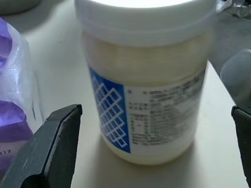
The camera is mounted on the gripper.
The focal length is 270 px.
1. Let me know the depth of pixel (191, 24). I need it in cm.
Roughly 9.0cm.
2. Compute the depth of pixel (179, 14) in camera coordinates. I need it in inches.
Pixel (179, 14) sits about 3.4in away.
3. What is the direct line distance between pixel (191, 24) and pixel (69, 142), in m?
roughly 0.060m
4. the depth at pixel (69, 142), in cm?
9.7cm.
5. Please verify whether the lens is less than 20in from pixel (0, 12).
Yes.
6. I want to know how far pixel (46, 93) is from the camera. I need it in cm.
Approximately 19.1cm.
